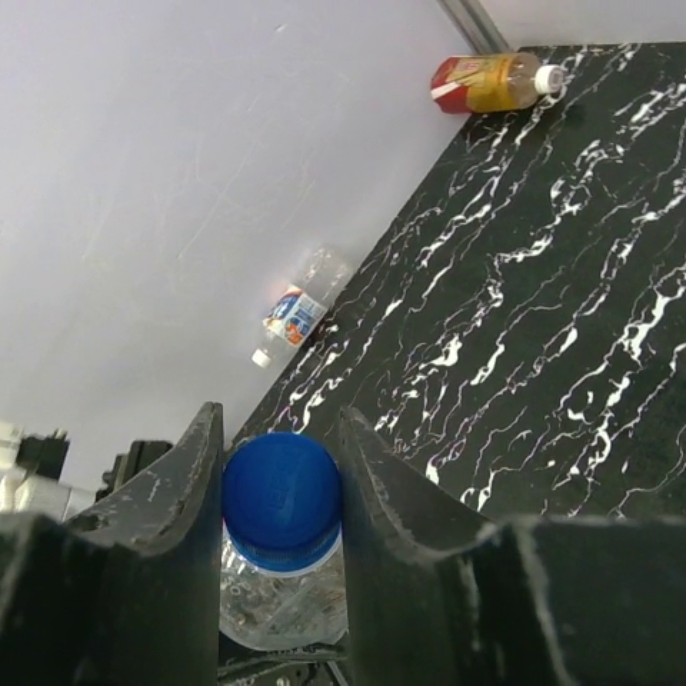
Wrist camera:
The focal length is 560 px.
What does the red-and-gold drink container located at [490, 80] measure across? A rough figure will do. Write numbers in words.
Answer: three inches
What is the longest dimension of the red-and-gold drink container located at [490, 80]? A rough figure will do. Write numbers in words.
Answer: seven inches
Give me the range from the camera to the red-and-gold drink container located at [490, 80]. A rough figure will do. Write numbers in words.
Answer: twenty-seven inches
